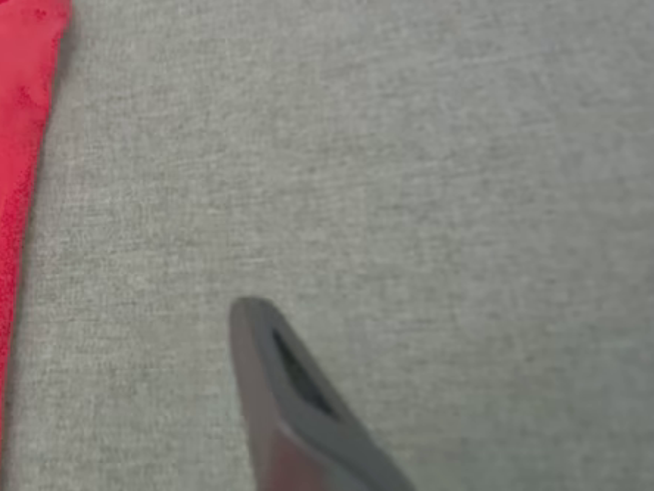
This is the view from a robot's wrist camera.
In camera coordinates, the spot at (416, 137) has a depth of 19 cm.
When the spot at (280, 31) and the spot at (482, 373) are compared by distance to the camera, the closer is the spot at (482, 373).
The spot at (65, 245) sits 17 cm from the camera.
From where the picture was taken, the spot at (212, 61) is about 20 cm away.
The spot at (523, 213) lies at roughly 18 cm from the camera.
The depth of the spot at (18, 142) is 19 cm.
The Euclidean distance from the spot at (18, 142) to the spot at (482, 373) measures 13 cm.
